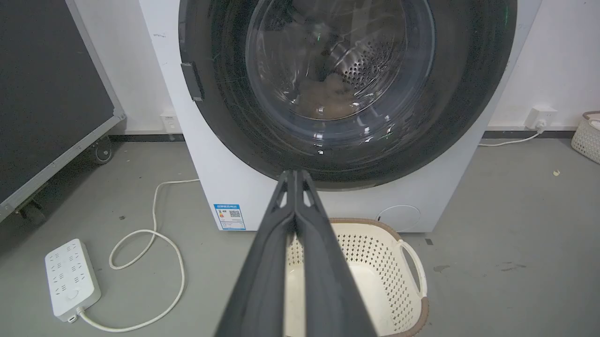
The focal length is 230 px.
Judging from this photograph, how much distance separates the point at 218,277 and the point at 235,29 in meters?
0.562

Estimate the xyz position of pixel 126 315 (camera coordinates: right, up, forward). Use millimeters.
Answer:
(-406, -358, 513)

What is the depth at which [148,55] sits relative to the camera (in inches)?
35.23

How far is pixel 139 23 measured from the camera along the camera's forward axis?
32.34 inches

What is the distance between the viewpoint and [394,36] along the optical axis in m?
0.372

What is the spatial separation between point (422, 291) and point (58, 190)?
1.292m

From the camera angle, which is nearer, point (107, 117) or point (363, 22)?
point (363, 22)

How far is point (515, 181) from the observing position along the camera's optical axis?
0.809 metres

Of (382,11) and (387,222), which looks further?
(387,222)

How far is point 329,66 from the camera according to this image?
41.6cm

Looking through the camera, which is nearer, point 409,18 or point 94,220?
point 409,18

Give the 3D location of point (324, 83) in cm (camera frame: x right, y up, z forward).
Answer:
(4.8, 15.5, 43.5)

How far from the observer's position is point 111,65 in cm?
92.0

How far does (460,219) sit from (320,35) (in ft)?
2.245

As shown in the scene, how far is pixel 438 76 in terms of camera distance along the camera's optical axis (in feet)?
1.171

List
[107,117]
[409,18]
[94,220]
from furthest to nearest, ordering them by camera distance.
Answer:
1. [107,117]
2. [94,220]
3. [409,18]

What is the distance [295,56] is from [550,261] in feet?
2.745

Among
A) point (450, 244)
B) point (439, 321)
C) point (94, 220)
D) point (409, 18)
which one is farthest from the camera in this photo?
point (94, 220)

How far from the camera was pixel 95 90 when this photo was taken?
892mm

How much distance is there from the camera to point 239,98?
0.400 meters

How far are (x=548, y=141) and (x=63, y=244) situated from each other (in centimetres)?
195.2

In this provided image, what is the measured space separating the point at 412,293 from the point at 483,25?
0.448 metres

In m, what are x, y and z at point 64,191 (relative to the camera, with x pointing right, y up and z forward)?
(-0.944, -0.110, 0.873)
